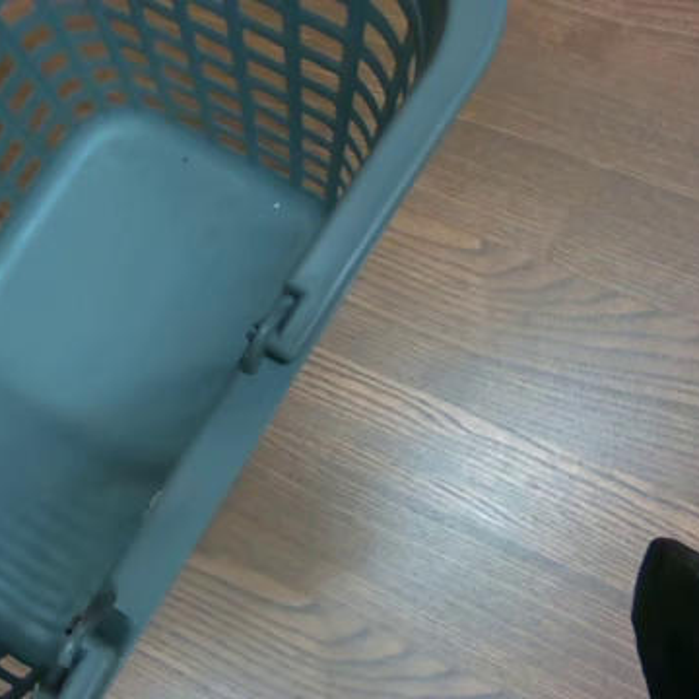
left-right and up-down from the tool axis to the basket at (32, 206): Left 19.3 centimetres, then down 3.6 centimetres.
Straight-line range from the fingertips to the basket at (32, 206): 44.1 centimetres.
